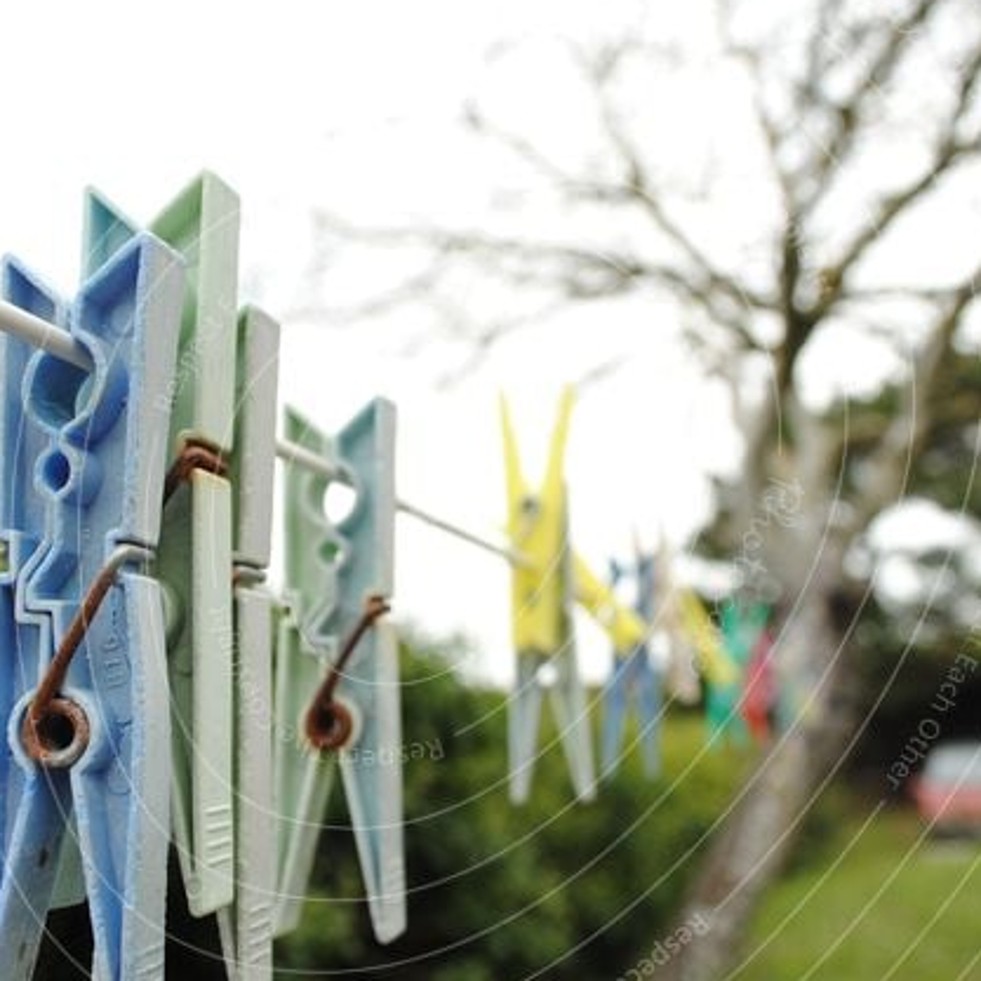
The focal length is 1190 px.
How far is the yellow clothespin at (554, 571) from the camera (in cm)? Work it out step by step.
Opposite edges: (566, 387), (577, 798)
Actual size ~ 8.7 cm
Size in the image = sqrt((577 - 566)**2 + (798 - 387)**2) = 411 px
Distance = focal length * actual size / size in the image = 1190 * 8.7 / 411 = 25.2 cm
